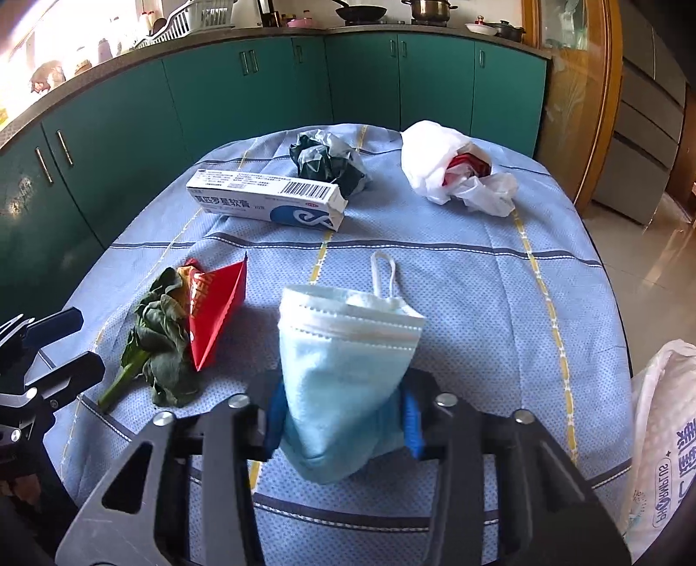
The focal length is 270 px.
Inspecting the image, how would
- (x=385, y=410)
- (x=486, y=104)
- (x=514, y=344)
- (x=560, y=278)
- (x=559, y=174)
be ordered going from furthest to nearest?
(x=486, y=104)
(x=559, y=174)
(x=560, y=278)
(x=514, y=344)
(x=385, y=410)

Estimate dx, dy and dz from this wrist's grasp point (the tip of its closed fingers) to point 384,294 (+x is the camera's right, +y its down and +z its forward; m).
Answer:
(0.022, -0.029, 0.025)

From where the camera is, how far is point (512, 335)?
12.7cm

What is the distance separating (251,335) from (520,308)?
0.162m

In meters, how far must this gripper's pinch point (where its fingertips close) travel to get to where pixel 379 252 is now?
0.078

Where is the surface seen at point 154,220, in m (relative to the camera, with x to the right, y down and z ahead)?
(-0.225, -0.073, 0.253)

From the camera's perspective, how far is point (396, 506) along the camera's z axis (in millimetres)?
80

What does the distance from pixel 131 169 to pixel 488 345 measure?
73.9 cm

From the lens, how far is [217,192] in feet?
0.613

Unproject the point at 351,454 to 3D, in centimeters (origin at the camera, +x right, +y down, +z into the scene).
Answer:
(0.3, 6.1, 8.1)

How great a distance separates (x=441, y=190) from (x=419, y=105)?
1433 millimetres

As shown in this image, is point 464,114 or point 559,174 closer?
point 559,174

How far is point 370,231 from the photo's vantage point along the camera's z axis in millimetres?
195

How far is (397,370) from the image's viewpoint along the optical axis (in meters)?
0.083

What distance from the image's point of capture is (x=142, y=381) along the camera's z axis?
12.5 centimetres

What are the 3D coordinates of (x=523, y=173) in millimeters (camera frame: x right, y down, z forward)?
(210, -128, 245)

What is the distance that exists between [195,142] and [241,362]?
764 millimetres

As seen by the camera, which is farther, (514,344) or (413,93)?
(413,93)

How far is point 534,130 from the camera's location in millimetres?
1052

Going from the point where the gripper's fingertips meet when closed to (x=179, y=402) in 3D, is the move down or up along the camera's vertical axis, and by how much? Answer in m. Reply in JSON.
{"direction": "down", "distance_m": 0.030}

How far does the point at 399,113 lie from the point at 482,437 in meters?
1.629

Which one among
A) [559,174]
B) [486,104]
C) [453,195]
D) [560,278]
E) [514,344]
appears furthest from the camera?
[486,104]

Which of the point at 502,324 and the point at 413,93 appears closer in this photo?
the point at 502,324

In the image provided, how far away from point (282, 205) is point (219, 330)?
0.100 m

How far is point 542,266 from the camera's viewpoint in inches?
6.15

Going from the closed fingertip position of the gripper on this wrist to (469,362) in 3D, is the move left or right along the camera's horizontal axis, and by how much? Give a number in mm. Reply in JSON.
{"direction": "right", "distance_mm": 62}

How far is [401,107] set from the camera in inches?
50.02
